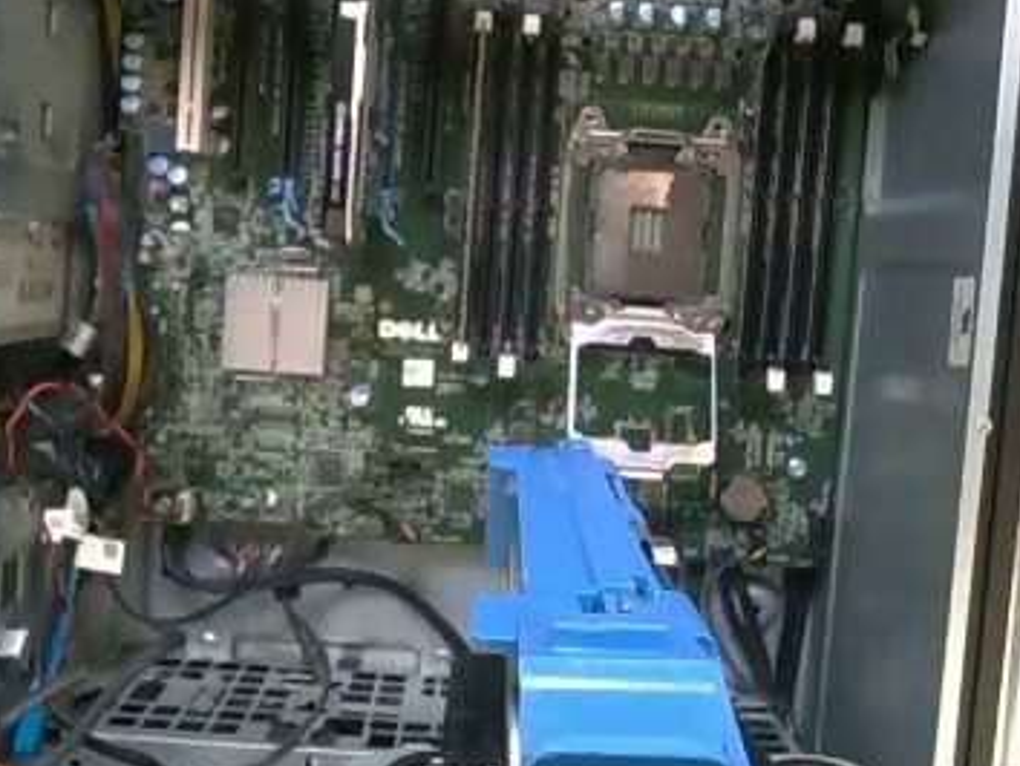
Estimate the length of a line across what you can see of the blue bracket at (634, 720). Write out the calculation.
Real size ≈ 2.1 cm
Edge pixels: (518, 741), (731, 704)
Size in pixels = √((731 - 518)² + (741 - 704)²) = 216 px
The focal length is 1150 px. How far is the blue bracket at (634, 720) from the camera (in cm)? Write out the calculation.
Distance from the camera = focal length × real size / size in pixels = 1150 × 2.1 / 216 = 11.2 cm
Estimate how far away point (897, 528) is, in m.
0.43
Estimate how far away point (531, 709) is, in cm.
11.0
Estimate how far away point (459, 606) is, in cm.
52.3
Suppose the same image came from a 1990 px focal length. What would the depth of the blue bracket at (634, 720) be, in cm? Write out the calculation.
Distance from the camera = focal length × real size / size in pixels = 1990 × 2.1 / 216 = 19.3 cm
